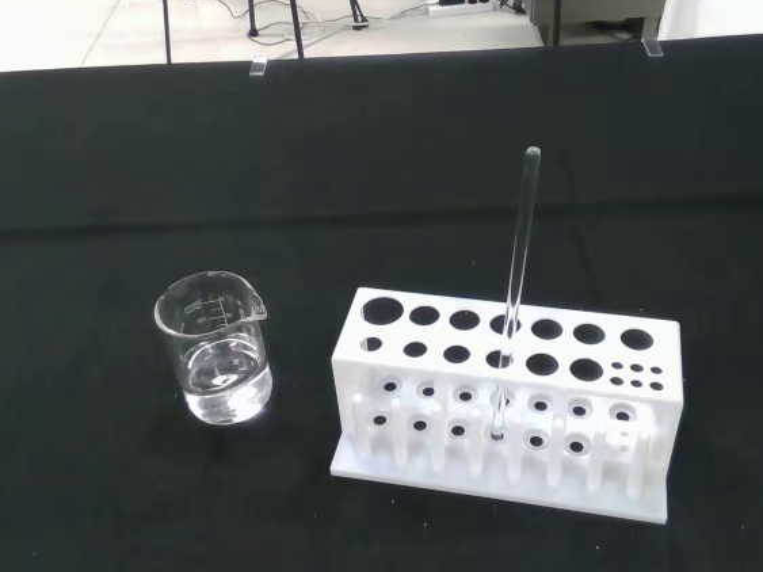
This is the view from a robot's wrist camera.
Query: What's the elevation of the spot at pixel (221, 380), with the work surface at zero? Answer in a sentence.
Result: Its height is 4.6 centimeters.
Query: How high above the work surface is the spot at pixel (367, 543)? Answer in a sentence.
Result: It's 0.0 centimeters up.
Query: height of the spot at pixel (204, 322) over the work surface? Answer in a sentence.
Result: Its height is 5.5 centimeters.
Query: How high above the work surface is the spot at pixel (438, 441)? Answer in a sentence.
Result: Its height is 2.3 centimeters.
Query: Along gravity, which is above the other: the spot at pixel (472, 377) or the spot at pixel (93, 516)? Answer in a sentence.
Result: It's the spot at pixel (472, 377).
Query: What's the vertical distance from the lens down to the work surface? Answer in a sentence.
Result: The camera is at 49.9 centimeters.
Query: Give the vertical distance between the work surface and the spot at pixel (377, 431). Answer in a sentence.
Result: Its height is 2.1 centimeters.
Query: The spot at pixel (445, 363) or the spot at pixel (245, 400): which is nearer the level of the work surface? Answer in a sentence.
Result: The spot at pixel (245, 400) is lower.
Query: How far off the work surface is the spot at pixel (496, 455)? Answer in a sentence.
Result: Its height is 1.5 centimeters.
